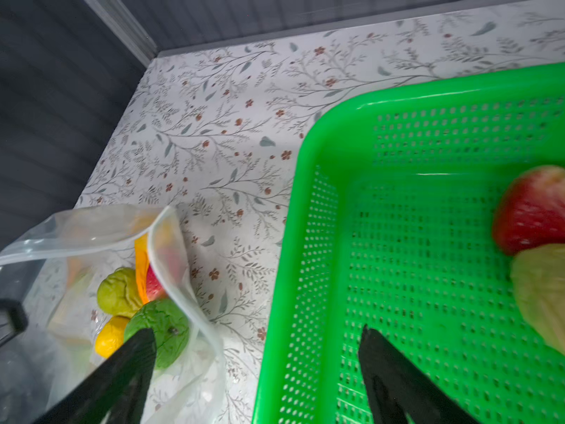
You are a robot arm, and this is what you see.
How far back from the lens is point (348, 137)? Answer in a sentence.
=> The distance from the camera to point (348, 137) is 0.263 m.
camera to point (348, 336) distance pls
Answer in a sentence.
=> The camera sees point (348, 336) at a depth of 0.265 m.
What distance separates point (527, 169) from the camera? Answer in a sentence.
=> The image puts point (527, 169) at a depth of 0.258 m.
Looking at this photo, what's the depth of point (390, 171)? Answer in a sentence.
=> The distance from the camera to point (390, 171) is 0.301 m.
